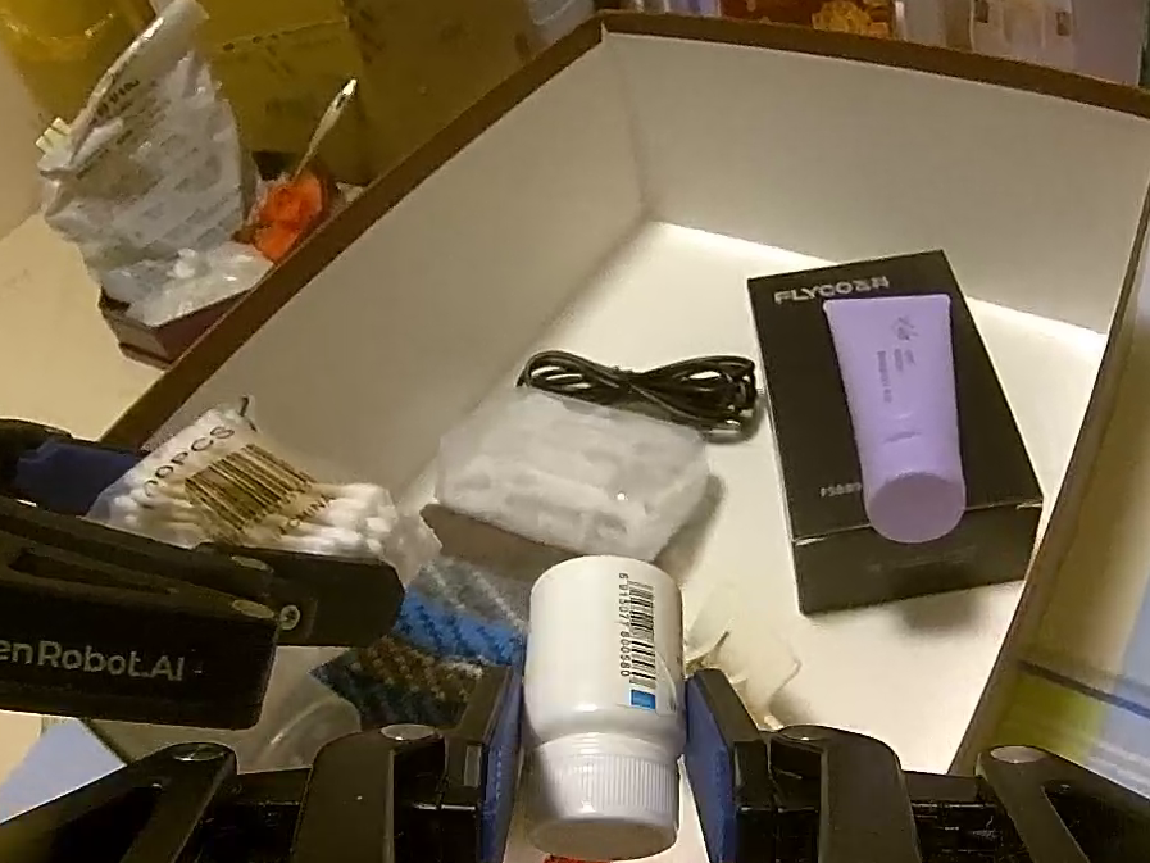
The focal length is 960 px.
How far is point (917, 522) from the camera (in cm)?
24.9
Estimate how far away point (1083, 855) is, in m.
0.067
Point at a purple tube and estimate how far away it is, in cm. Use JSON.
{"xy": [892, 346], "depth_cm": 29.0}
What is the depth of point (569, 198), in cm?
40.7
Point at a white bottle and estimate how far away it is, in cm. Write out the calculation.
Pixel: (607, 618)
Endpoints: (603, 557), (603, 859)
Span in the image = 859 − 557 = 302 px
Physical span ≈ 4.4 cm
Depth = focal length × physical span / span in the image = 960 × 4.4 / 302 = 14.0 cm
